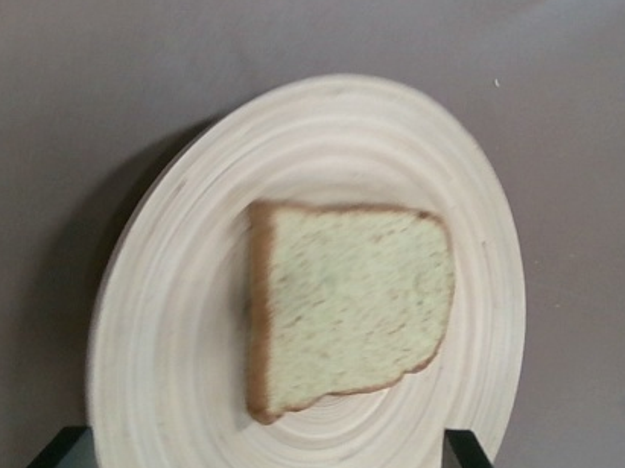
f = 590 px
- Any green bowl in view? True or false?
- false
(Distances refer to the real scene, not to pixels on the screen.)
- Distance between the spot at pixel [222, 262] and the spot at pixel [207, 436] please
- It comes to 9.1 cm.
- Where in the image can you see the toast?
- [347, 306]
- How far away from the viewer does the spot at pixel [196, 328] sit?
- Somewhere near 30.2 cm.
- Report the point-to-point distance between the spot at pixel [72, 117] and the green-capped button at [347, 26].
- I don't see any green-capped button in this image.
